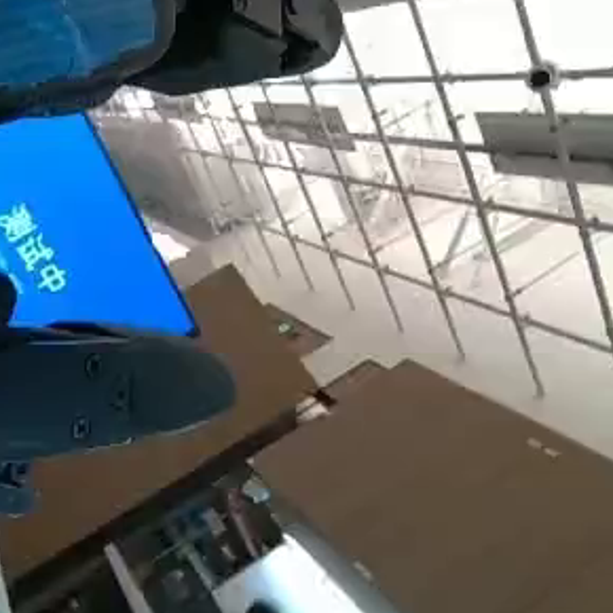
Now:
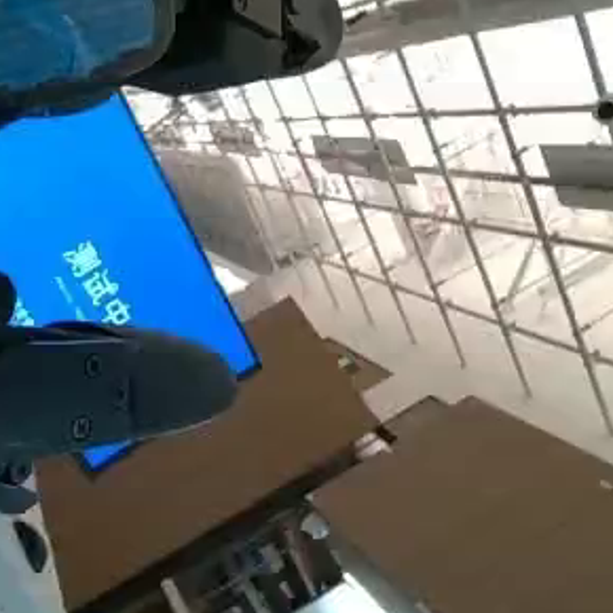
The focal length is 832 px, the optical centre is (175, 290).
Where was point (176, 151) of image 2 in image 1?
[117, 117]
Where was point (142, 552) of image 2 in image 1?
[85, 520]
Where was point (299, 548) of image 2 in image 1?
[240, 511]
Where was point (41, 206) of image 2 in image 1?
out of view
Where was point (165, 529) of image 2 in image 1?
[108, 496]
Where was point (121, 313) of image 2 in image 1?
[56, 279]
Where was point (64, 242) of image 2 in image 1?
out of view
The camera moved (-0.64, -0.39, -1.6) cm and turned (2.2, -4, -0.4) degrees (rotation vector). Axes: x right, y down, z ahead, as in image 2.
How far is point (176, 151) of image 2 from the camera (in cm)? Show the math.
Match in image 1: (117, 117)
Lens distortion: small
Corrected for the turn = (117, 117) rotated by (-2.2, 4, 0.4) degrees = (176, 150)
Shift in y = 150 − 151 = -1 px, too small to triangulate
Depth ≈ 538.6 cm
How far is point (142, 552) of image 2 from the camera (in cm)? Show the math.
Match in image 1: (85, 520)
Lens distortion: small
Corrected for the turn = (85, 520) rotated by (-2.2, 4, 0.4) degrees = (141, 553)
Shift in x = 141 − 142 = -1 px, too small to triangulate
Depth ≈ 307.7 cm
